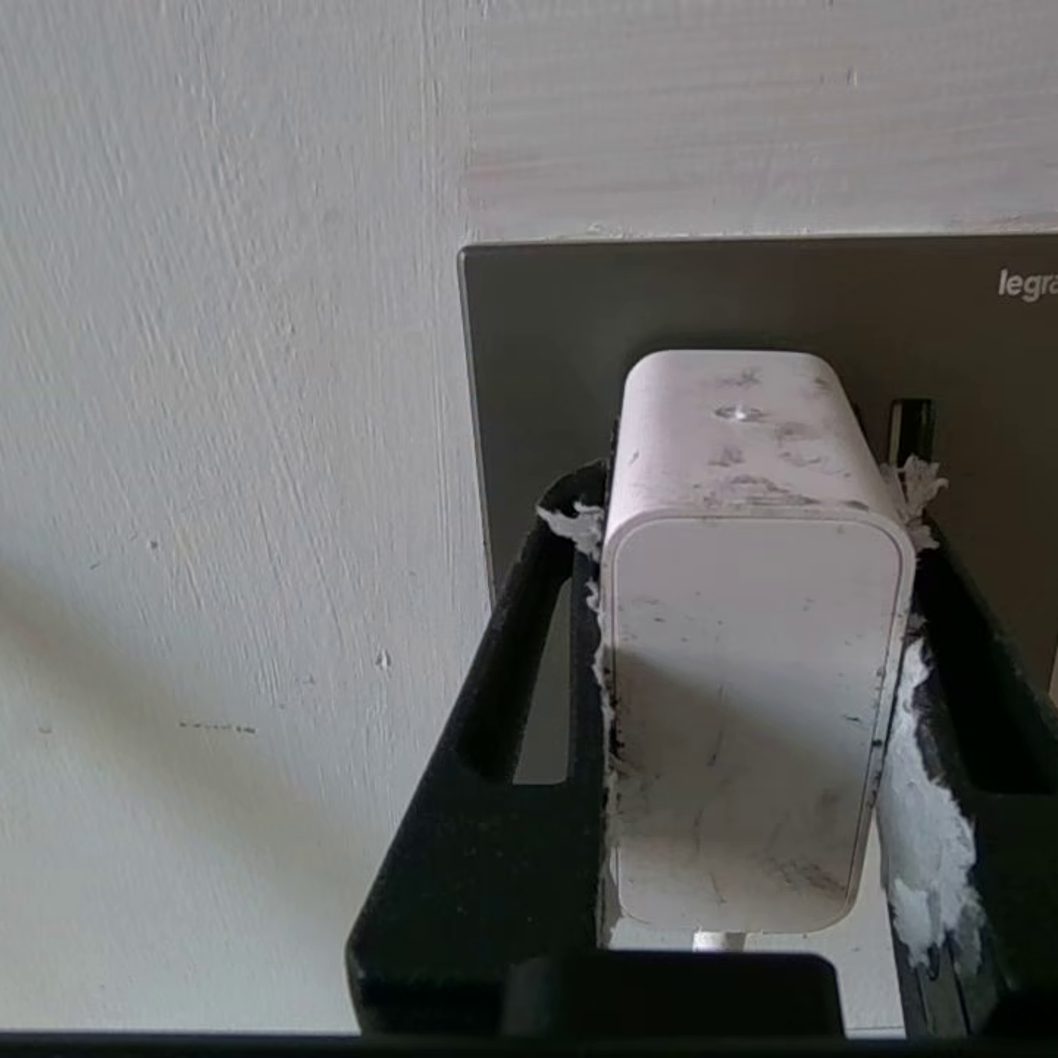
If every pixel's x is replaced by image width minus x, does the scuffed white boxy adapter near column 758, row 545 then sit to the right or left of the dark grey wall socket near column 961, row 321?
=> Right
After a left-right mirror of this image, would the scuffed white boxy adapter near column 758, row 545 sit in the left or right half?
=> Left
Using top-left origin pixel coordinates, which of the dark grey wall socket near column 961, row 321 or the scuffed white boxy adapter near column 758, row 545 has the minimum vertical coordinate?
=> The dark grey wall socket
